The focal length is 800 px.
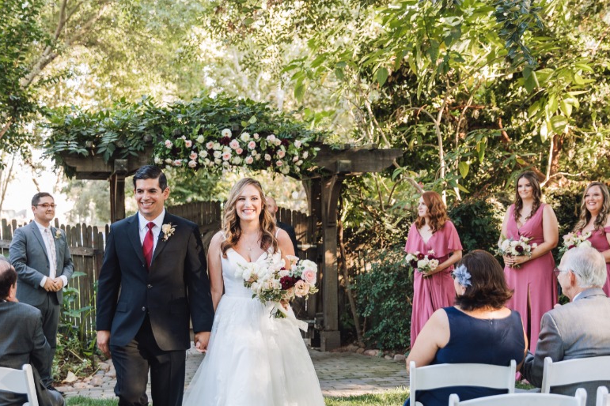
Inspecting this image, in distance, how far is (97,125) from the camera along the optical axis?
31.0 feet

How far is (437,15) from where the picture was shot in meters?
7.83

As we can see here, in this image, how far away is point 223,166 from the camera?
383 inches

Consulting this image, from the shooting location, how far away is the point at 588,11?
11.4 m

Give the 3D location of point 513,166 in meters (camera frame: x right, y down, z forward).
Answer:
(3.08, -0.54, 12.12)

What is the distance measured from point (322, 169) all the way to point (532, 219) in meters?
3.45

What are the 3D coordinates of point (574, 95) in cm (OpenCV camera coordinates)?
(378, -150, 1157)

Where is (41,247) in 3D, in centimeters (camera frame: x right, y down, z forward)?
(-240, 41, 716)

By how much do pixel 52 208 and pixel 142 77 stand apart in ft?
47.0

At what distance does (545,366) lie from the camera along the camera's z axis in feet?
12.7

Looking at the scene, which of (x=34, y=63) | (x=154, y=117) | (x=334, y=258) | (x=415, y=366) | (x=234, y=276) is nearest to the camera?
(x=415, y=366)

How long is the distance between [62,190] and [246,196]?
89.5 feet

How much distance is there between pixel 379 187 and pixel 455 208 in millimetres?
1655

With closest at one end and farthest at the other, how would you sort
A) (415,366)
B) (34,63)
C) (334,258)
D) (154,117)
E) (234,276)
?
(415,366), (234,276), (154,117), (334,258), (34,63)

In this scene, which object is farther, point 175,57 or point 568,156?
point 175,57

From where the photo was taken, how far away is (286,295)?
189 inches

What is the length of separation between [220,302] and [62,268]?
2.99 m

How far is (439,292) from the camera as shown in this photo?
8.36 metres

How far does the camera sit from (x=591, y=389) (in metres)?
4.26

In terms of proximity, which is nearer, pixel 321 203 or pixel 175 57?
pixel 321 203

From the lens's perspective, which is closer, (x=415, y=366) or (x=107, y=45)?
(x=415, y=366)

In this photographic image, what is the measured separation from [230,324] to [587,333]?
2.04 m

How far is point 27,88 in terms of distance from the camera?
1319cm
